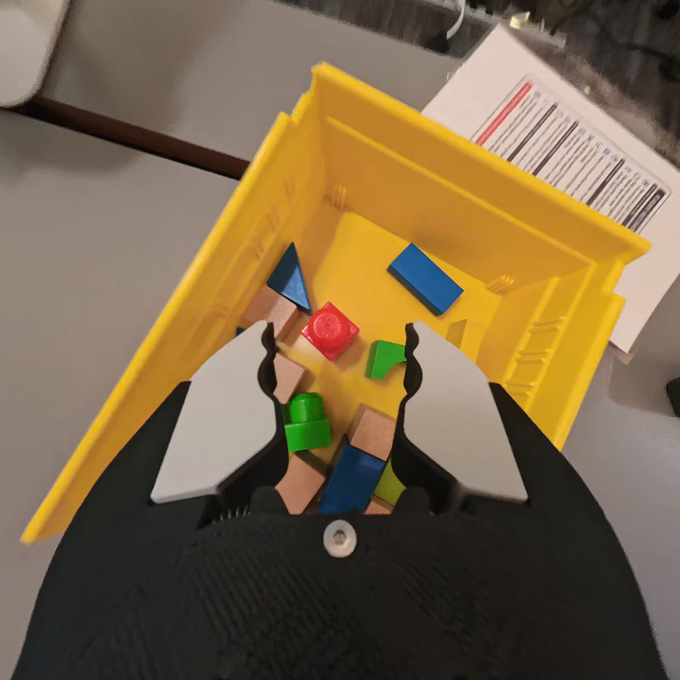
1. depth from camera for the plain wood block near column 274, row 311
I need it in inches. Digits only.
8.4
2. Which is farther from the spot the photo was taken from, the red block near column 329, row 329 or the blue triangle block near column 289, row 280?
blue triangle block
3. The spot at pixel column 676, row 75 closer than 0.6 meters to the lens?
Nope
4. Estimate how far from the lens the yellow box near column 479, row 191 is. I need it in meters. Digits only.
0.175
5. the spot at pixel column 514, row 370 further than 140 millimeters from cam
Yep
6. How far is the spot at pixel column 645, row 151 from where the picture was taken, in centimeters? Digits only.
27.2
